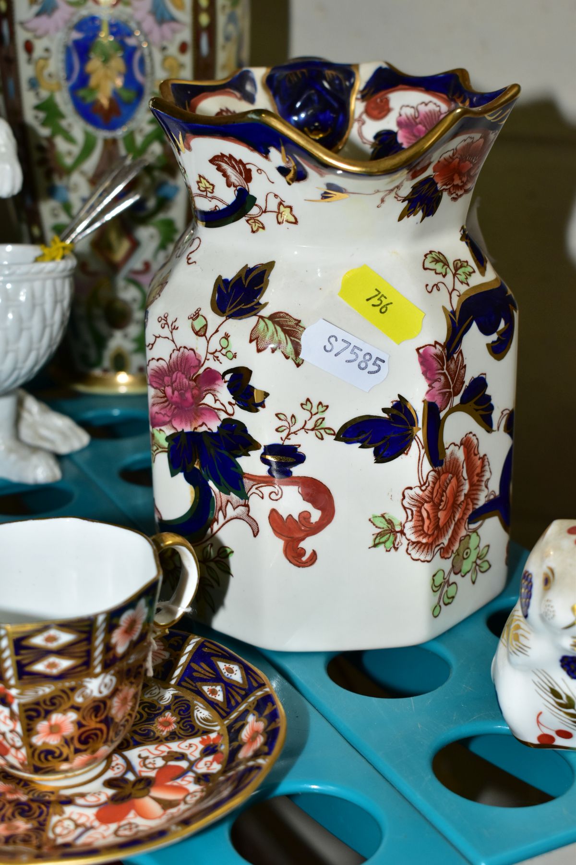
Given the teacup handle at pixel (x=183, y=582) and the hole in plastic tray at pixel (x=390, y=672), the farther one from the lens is the hole in plastic tray.
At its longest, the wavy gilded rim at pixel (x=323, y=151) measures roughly 9.5 centimeters.
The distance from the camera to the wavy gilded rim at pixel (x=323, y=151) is 37.7 centimeters.
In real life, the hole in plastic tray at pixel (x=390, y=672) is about 4.1 centimeters long.
